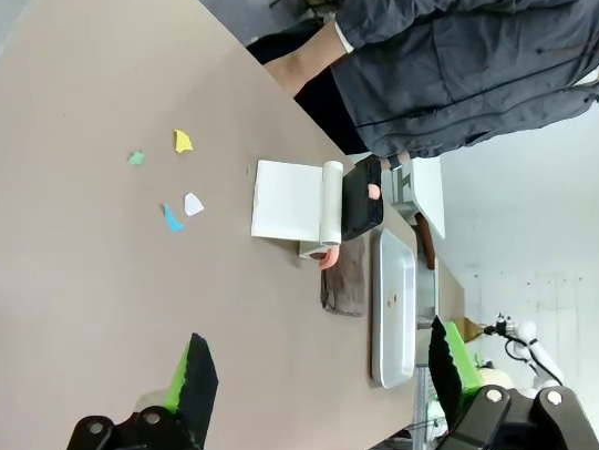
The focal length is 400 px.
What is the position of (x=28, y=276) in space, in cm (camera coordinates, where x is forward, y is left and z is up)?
(24.3, 19.7, -3.5)

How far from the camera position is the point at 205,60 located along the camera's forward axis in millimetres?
436

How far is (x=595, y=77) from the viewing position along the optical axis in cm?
63.5

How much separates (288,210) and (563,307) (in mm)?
3824

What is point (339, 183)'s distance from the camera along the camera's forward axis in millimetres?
506

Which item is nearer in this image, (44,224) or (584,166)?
(44,224)

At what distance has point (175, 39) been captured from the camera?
15.48 inches

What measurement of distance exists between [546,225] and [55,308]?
167.32 inches

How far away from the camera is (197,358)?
0.406 feet

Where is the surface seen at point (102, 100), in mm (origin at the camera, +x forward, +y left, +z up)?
(312, 174, 110)

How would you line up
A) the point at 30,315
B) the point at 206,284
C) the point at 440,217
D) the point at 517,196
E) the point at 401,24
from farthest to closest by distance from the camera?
the point at 517,196, the point at 440,217, the point at 401,24, the point at 206,284, the point at 30,315

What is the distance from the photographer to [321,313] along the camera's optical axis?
63.4cm

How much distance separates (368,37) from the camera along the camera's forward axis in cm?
61.0

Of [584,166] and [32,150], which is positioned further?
[584,166]

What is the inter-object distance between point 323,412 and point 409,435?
69.95 inches

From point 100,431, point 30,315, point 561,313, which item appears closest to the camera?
point 100,431

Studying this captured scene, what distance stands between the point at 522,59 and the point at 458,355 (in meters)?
0.70

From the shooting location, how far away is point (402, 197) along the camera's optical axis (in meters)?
1.61

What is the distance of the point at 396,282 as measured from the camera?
3.372ft

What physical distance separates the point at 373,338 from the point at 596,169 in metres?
3.28

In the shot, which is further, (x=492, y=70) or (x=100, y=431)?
(x=492, y=70)

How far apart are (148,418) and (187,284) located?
30.5cm

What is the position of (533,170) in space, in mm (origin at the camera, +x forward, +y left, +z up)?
(3204, -2123, 518)
